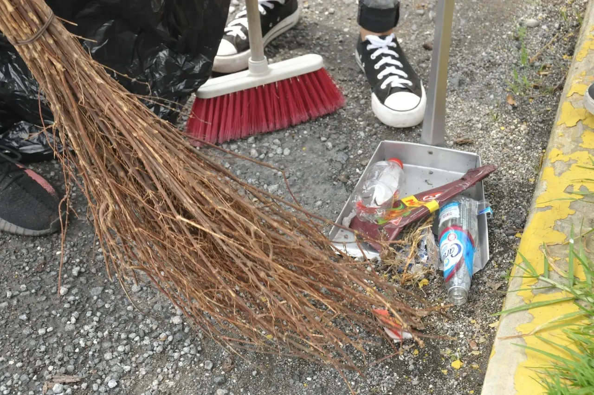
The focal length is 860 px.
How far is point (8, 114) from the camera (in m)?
1.527
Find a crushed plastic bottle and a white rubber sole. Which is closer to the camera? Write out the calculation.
Crushed plastic bottle: pixel (458, 246), depth ≈ 129.1 cm
White rubber sole: pixel (245, 55), depth ≈ 167.0 cm
Depths: 129.1 < 167.0
Closer to the camera: crushed plastic bottle
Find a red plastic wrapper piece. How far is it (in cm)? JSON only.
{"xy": [416, 208], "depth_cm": 133.8}
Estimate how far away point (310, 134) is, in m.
1.573
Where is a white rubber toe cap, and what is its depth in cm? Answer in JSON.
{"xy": [400, 109], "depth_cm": 153.7}
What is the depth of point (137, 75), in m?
1.475
